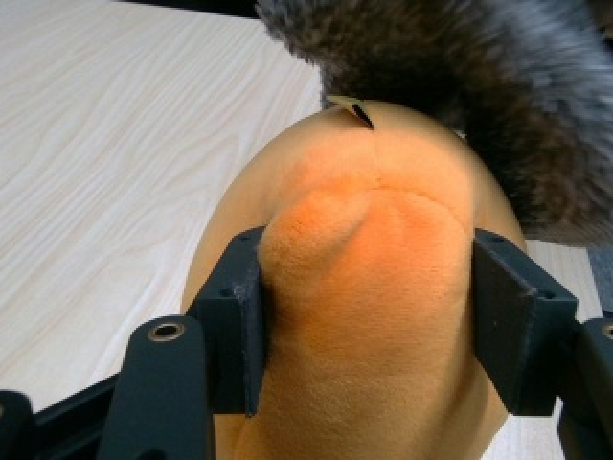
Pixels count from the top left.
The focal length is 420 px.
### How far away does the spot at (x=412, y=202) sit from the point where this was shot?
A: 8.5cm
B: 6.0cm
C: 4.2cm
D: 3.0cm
A

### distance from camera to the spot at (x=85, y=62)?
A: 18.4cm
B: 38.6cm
B

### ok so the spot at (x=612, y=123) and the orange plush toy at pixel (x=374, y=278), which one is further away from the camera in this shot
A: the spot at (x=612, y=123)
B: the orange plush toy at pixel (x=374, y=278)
A

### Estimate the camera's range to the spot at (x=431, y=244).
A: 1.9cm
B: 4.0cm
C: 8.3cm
C

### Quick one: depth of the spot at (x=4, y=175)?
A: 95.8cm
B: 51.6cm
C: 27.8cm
C

